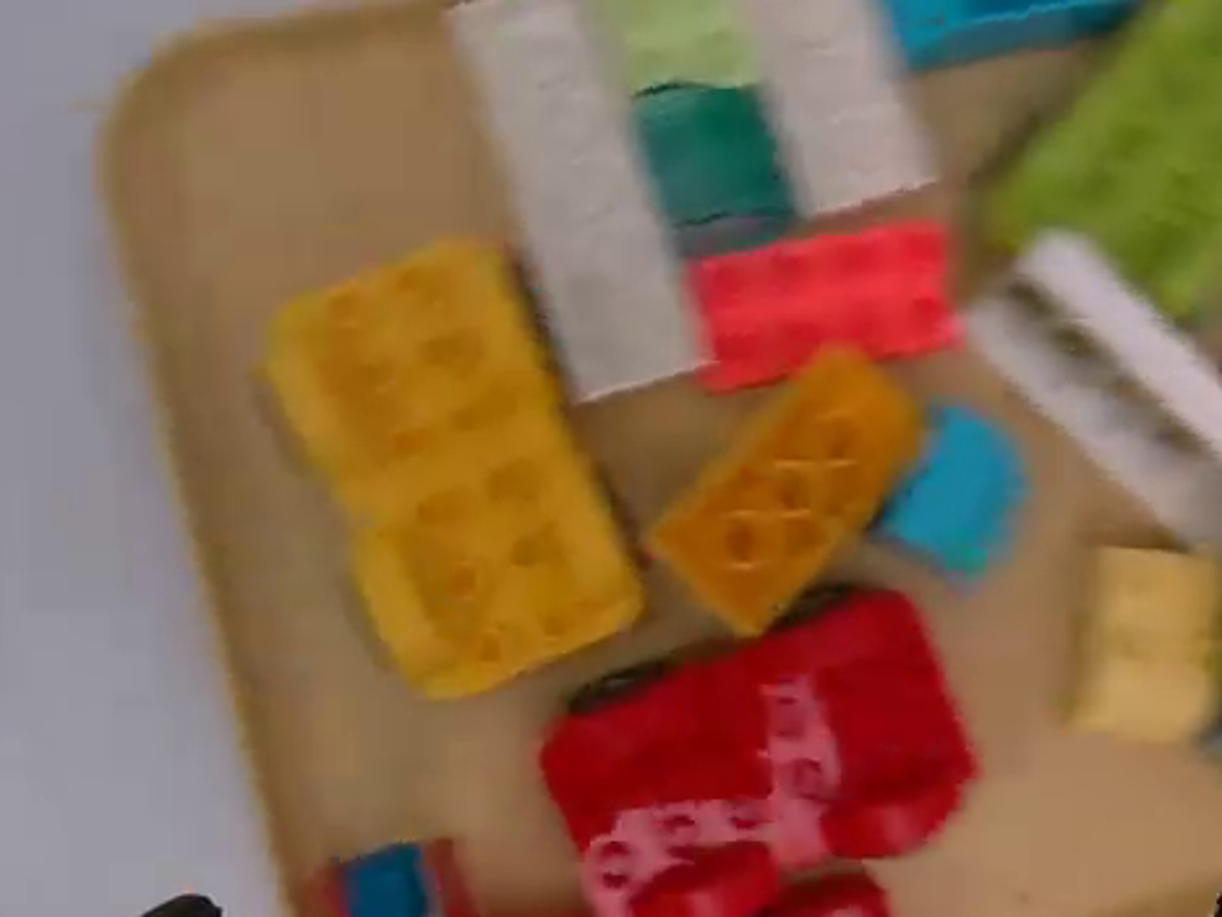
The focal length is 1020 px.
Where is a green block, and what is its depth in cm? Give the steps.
Position in the image: (674, 22)
Opposite edges: (615, 45), (742, 17)
Apparent size = sqrt((742 - 615)**2 + (45 - 17)**2) = 130 px
Physical size ~ 3.1 cm
Depth = focal length * physical size / apparent size = 1020 * 3.1 / 130 = 24.3 cm
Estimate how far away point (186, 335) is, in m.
0.239
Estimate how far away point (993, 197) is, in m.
0.263
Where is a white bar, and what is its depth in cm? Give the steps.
Position in the image: (599, 244)
Opposite edges: (519, 206), (640, 166)
Apparent size = sqrt((640 - 519)**2 + (206 - 166)**2) = 127 px
Physical size ~ 3.0 cm
Depth = focal length * physical size / apparent size = 1020 * 3.0 / 127 = 24.1 cm
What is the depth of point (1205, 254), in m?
0.242
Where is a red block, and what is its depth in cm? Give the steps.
Position in the image: (870, 288)
Opposite edges: (706, 324), (945, 280)
Apparent size = sqrt((945 - 706)**2 + (324 - 280)**2) = 243 px
Physical size ~ 5.9 cm
Depth = focal length * physical size / apparent size = 1020 * 5.9 / 243 = 24.8 cm
